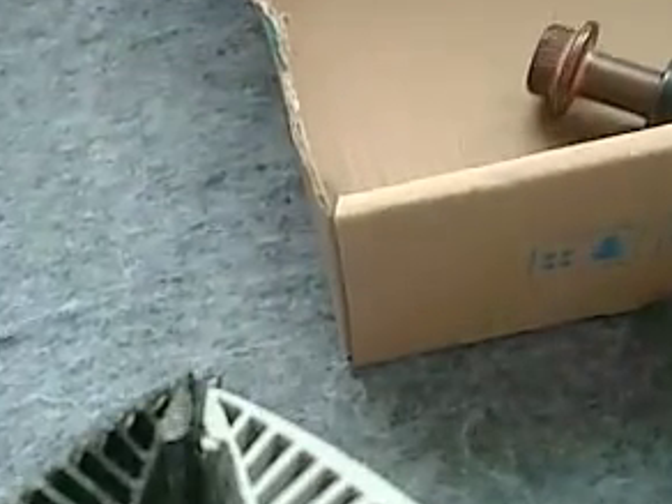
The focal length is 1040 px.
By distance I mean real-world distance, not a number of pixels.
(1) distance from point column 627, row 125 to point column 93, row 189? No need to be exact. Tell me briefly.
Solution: Looks like 0.12 m.
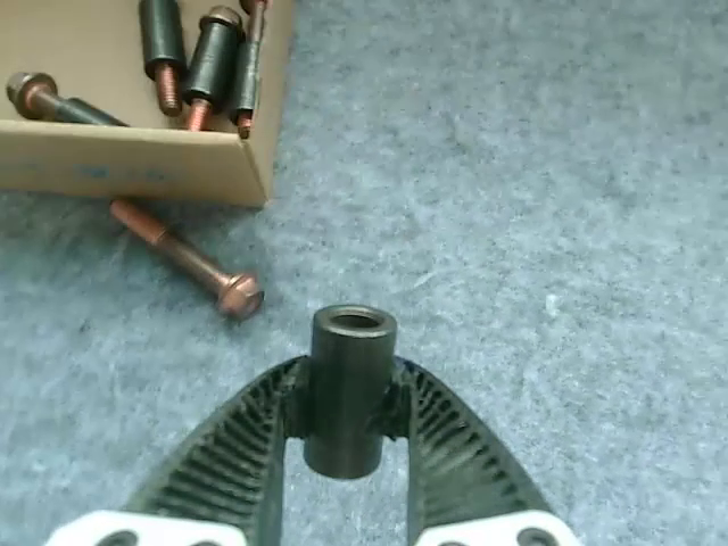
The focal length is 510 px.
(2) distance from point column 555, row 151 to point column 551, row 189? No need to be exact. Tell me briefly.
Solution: Looks like 0.02 m.
